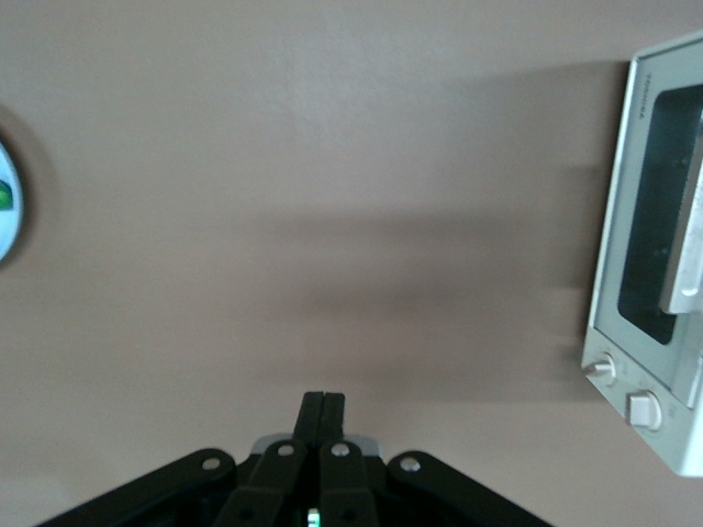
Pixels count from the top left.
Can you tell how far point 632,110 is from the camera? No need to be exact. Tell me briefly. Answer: About 43 centimeters from the camera.
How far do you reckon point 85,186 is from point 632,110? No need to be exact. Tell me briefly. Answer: That's roughly 61 centimeters.
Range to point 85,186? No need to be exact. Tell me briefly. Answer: Somewhere near 50 centimeters.
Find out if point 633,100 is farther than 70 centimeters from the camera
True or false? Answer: false
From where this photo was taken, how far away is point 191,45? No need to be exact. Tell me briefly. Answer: 45 centimeters or so.
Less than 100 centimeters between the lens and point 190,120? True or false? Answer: true
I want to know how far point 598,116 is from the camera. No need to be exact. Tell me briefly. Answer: Estimated at 47 centimeters.
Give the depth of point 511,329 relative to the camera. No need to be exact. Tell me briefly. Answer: It's about 54 centimeters away.
